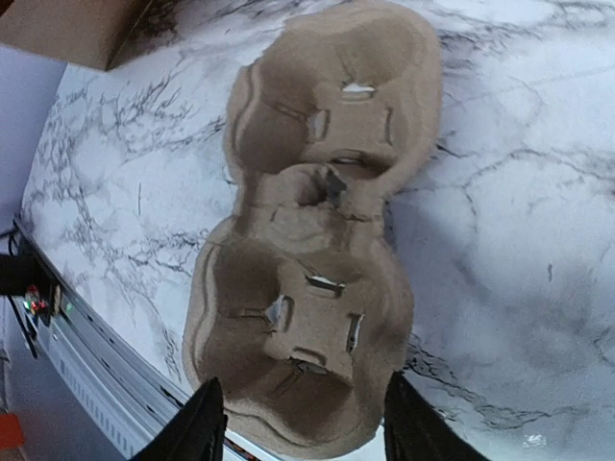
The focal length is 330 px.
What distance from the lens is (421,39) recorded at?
0.382 feet

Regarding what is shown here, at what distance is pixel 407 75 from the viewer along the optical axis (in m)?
0.12

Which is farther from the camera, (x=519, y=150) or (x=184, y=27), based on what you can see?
(x=184, y=27)

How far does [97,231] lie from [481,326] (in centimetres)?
32.8

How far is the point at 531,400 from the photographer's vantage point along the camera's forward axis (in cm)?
11.3

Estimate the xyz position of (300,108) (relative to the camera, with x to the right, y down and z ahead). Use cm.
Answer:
(0.1, -6.5, 17.4)

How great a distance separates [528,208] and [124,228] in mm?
293

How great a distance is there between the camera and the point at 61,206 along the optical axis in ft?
1.15

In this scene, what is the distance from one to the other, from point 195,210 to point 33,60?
56.1 centimetres

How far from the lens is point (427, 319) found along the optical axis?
14.4 centimetres

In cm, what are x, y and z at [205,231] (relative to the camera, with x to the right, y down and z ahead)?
(-6.3, 0.3, 21.5)

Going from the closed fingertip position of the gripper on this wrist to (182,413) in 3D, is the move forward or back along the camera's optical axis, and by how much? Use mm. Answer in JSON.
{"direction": "back", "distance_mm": 22}

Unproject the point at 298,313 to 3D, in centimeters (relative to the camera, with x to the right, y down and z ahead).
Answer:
(-0.1, 4.5, 17.2)

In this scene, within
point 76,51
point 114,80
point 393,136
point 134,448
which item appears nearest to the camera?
point 393,136

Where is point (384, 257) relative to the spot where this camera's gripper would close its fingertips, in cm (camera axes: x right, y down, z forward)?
(3.0, -4.1, 2.3)

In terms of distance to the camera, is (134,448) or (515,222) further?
(134,448)

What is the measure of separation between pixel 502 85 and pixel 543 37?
0.148 feet

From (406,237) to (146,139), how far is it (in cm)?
23.4

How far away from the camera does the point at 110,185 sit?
0.946 feet

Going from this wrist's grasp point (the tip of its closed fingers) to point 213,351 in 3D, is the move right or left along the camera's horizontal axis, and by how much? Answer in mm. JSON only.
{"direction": "left", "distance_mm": 43}

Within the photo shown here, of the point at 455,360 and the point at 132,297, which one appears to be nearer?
the point at 455,360

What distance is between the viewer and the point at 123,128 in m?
0.29

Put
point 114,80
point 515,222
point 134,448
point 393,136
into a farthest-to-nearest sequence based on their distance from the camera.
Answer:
point 114,80, point 134,448, point 393,136, point 515,222

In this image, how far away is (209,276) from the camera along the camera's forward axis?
0.501ft

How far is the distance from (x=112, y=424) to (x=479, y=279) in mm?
337

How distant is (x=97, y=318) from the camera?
0.907ft

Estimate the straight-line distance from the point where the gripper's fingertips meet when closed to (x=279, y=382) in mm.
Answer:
65
